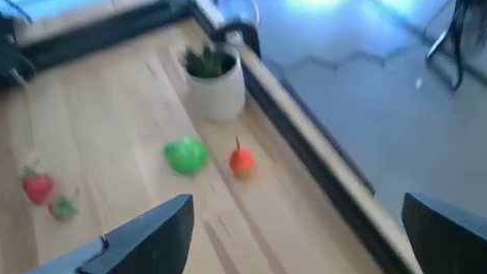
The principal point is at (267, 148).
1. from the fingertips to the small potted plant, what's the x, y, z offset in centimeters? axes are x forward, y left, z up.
(32.5, 8.9, 12.1)
